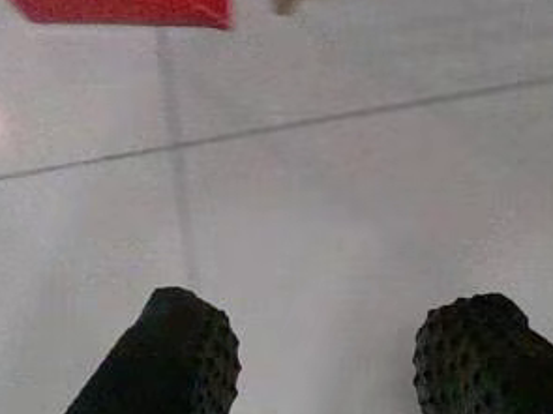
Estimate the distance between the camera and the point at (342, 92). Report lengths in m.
0.714 m.
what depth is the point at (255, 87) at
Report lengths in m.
0.721 m.
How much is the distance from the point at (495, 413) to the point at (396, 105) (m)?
0.649 m.
